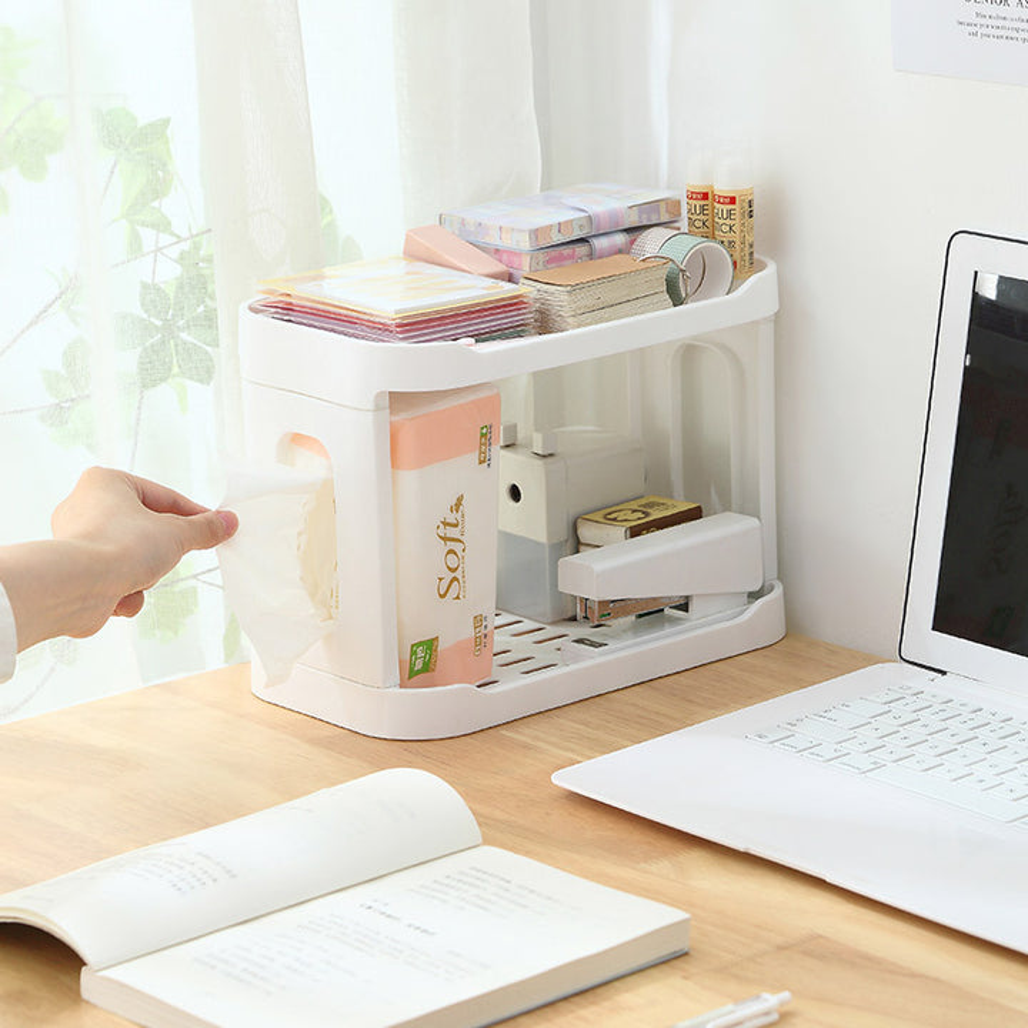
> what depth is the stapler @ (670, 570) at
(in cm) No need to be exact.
164
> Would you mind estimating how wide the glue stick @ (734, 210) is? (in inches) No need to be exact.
1
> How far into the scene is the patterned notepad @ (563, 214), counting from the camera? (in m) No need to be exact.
1.63
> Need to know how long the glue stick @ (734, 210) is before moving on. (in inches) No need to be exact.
3
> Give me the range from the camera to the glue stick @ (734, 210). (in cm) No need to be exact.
164
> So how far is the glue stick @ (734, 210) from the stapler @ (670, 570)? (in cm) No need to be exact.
21
